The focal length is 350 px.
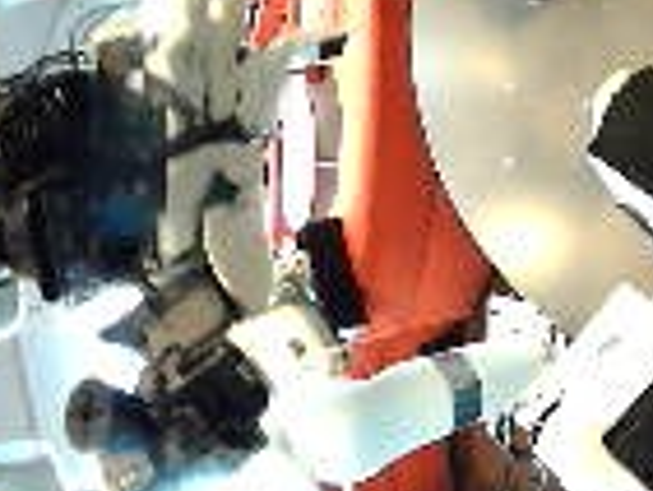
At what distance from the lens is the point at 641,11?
0.595 ft

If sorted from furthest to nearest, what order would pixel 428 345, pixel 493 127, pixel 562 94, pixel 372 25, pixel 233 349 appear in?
pixel 428 345, pixel 372 25, pixel 493 127, pixel 562 94, pixel 233 349

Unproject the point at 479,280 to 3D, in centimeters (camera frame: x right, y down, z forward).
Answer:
(58.3, 12.7, 125.9)

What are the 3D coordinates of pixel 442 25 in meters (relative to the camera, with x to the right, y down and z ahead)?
(0.141, -0.320, 0.443)

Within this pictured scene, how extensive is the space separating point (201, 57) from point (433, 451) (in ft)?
6.70

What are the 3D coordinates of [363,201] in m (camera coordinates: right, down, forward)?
(0.104, -0.131, 1.042)

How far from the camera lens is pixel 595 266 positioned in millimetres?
246

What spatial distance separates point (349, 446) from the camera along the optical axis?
28.8 cm

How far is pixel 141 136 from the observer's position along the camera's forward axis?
0.381 feet

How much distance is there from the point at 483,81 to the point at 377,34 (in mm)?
659

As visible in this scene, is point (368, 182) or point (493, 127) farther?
point (368, 182)

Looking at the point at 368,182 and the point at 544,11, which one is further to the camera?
the point at 368,182

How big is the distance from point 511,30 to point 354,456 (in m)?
0.47

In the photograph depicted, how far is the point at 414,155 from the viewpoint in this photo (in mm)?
988

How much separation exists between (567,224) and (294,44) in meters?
0.27

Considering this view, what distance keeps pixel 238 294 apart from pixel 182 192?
0.143ft

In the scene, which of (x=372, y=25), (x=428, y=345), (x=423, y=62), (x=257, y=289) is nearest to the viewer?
(x=257, y=289)

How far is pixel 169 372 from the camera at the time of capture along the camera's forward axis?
4.61 inches

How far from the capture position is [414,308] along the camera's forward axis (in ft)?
3.97

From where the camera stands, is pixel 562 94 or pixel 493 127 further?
pixel 493 127

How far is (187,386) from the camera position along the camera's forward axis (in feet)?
0.35

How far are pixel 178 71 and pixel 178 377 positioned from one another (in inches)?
3.91

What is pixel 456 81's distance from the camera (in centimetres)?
42.4
